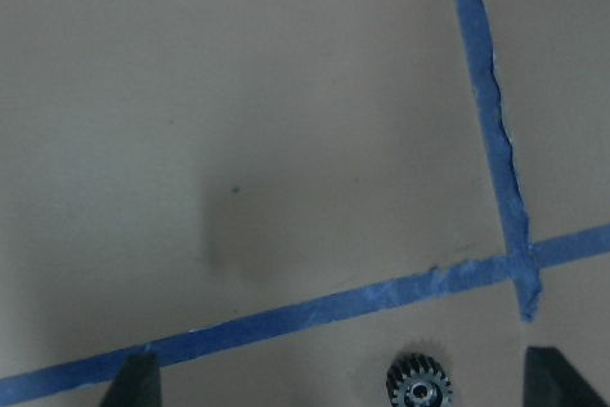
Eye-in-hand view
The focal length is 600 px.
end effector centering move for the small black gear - right by 3.2 cm / down by 3.2 cm
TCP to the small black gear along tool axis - 4.9 cm
